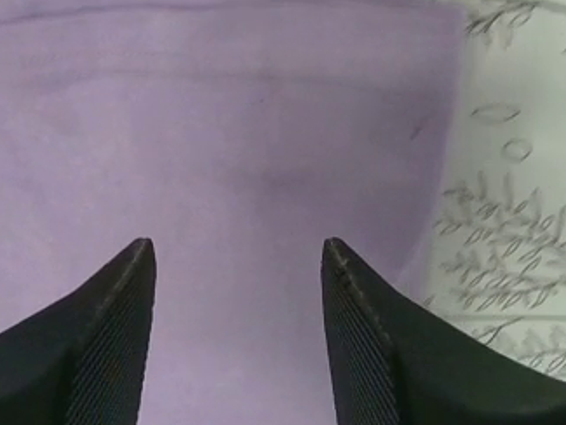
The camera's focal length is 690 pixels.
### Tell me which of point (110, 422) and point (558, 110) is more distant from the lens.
Farther: point (558, 110)

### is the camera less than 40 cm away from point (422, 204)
yes

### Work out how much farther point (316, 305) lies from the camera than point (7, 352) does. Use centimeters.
It's 13.0 cm deeper.

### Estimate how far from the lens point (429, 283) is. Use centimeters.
Depth: 20.5 cm.

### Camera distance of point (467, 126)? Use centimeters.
18.6 cm.

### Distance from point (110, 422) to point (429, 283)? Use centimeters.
Straight line: 12.5 cm.

